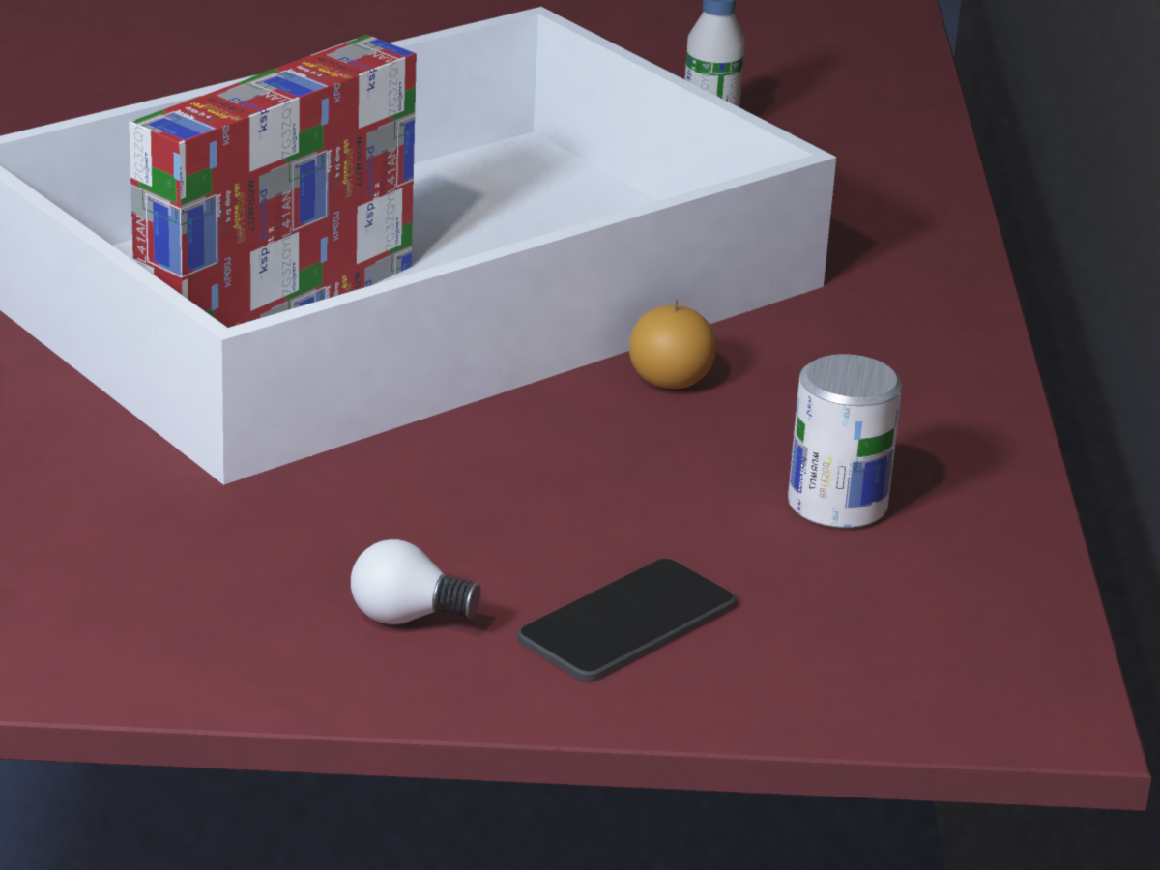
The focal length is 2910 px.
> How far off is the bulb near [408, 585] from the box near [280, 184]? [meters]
about 0.47m
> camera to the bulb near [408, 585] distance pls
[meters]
about 1.96m
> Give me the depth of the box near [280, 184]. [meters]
about 2.30m
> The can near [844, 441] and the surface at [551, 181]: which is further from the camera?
the surface at [551, 181]
